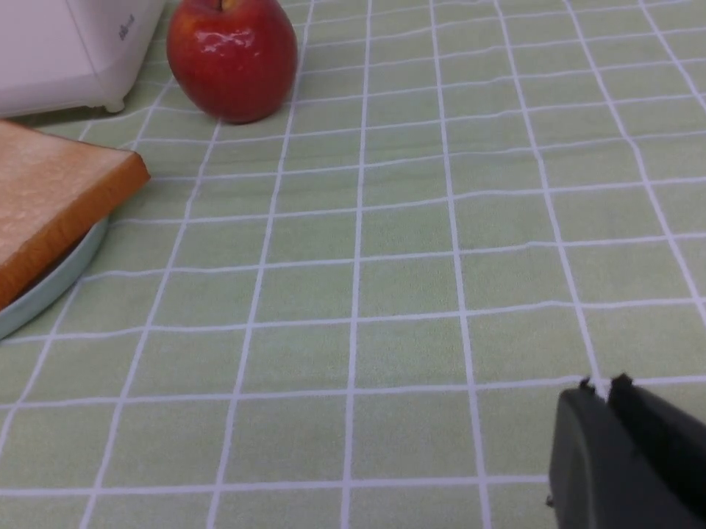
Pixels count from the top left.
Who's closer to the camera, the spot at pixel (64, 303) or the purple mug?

not visible

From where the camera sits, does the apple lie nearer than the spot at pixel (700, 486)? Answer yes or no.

no

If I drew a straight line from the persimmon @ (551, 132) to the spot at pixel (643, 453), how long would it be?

not in this picture

